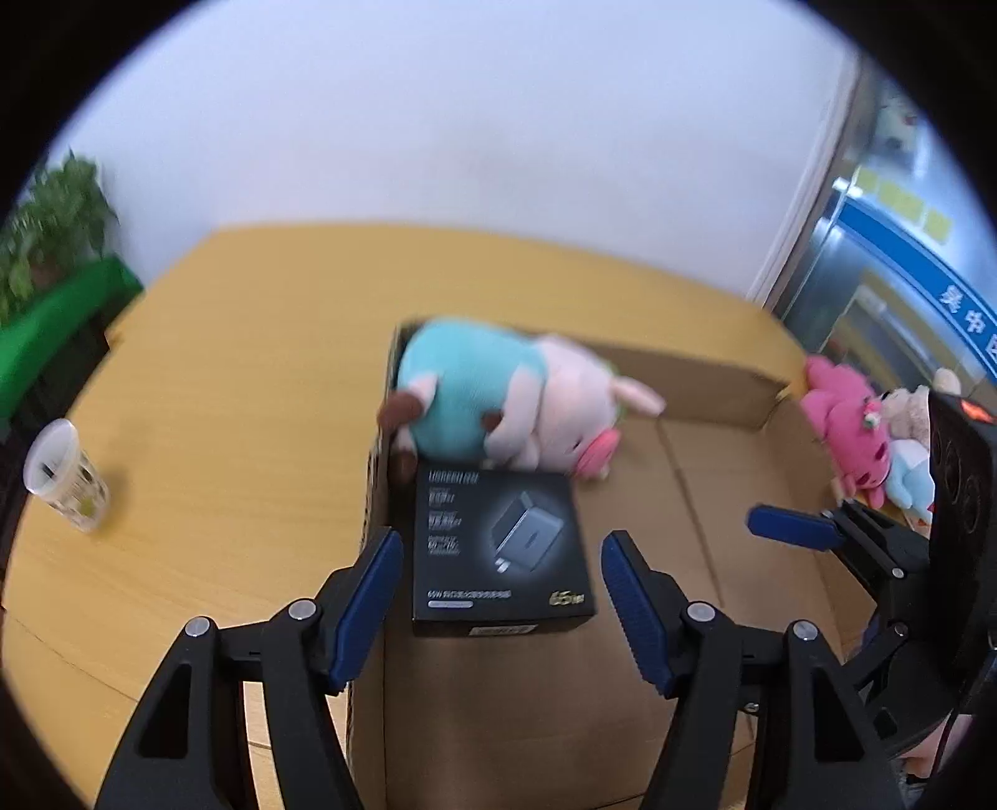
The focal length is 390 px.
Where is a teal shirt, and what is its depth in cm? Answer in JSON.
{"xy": [475, 358], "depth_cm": 24.9}
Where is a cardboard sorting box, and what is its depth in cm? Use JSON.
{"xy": [555, 721], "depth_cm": 18.9}
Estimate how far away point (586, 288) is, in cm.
58.8
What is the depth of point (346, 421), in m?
0.316
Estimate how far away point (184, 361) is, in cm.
31.5
